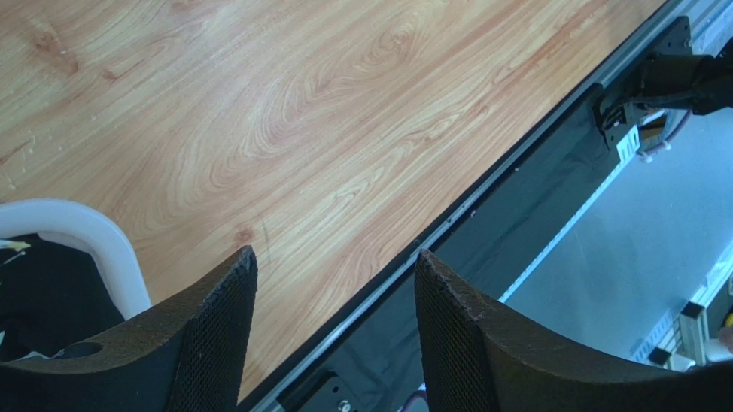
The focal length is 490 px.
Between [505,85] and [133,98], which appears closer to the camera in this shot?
[133,98]

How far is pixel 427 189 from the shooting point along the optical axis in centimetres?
45.5

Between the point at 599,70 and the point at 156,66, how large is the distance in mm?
485

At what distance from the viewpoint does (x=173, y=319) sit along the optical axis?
0.088m

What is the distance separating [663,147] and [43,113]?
70.5 cm

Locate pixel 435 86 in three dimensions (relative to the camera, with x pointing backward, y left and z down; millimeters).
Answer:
(-431, -60, -105)

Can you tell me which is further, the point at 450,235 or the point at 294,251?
the point at 450,235

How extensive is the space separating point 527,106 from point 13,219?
458 millimetres

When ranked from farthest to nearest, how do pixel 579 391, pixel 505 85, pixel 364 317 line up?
pixel 505 85 > pixel 364 317 > pixel 579 391

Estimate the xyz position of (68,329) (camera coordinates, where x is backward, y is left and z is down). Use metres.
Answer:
(-0.178, 0.113, 0.047)

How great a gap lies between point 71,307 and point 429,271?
141 millimetres

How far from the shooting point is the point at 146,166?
1.003ft

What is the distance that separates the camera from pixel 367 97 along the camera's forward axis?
392 mm

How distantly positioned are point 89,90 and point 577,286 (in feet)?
1.946

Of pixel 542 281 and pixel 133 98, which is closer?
pixel 133 98

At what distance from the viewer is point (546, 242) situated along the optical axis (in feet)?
1.894

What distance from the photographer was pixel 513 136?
0.507 meters

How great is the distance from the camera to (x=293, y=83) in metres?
0.352

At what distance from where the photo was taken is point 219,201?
34.1 cm

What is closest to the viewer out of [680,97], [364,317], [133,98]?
[133,98]

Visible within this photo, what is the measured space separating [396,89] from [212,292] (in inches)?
13.02

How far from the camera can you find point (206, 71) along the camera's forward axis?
1.030 ft

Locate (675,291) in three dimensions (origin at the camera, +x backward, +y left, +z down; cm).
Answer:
(-83.0, -50.6, 14.0)
